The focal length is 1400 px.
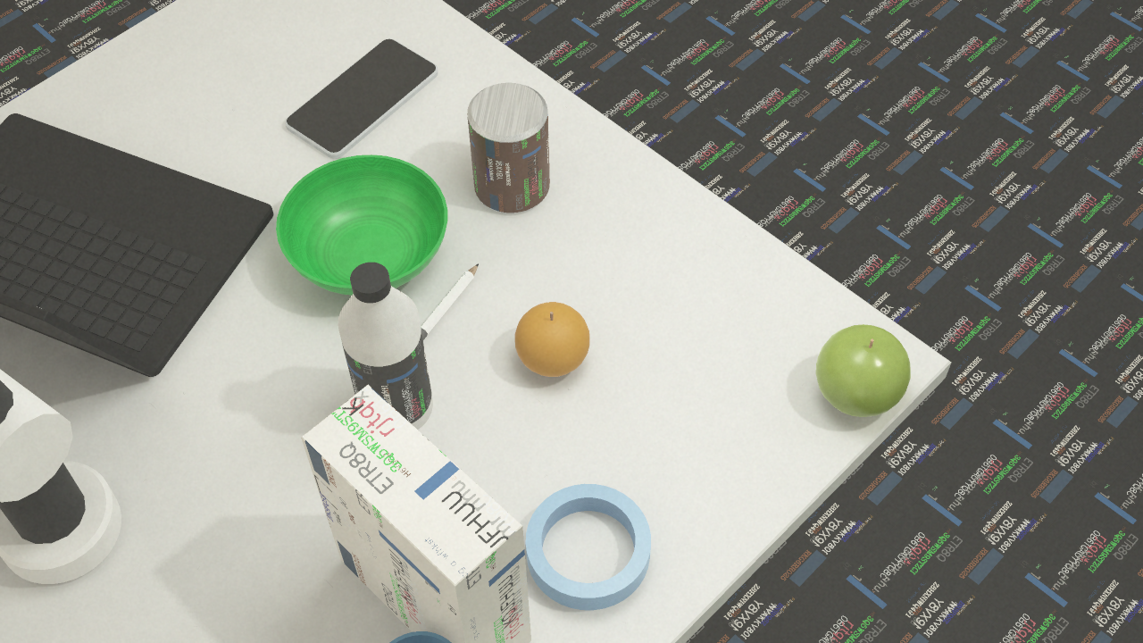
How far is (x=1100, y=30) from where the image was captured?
263.6 cm

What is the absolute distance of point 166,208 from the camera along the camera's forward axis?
1347 millimetres

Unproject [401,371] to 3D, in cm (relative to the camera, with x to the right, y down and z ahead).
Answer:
(-13.8, 4.1, 113.8)

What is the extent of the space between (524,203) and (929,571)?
0.990 m

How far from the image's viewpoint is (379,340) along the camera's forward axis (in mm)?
1102

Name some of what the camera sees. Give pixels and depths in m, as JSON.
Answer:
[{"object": "laptop", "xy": [112, 244], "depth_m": 1.323}]

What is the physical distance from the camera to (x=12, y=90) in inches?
100.96

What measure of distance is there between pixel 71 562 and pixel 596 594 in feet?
1.373

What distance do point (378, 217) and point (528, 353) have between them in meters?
0.238

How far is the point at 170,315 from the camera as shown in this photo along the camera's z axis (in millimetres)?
1276

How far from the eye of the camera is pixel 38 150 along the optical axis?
1391 millimetres

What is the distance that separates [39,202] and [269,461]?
1.233 ft

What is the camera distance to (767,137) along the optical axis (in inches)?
97.93

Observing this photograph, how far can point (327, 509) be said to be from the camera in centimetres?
106.6

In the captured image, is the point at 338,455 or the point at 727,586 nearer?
the point at 338,455

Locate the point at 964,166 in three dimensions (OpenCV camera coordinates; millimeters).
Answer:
(686, -270, 2447)

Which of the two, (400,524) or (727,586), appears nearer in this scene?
(400,524)

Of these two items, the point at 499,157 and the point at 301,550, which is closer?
the point at 301,550
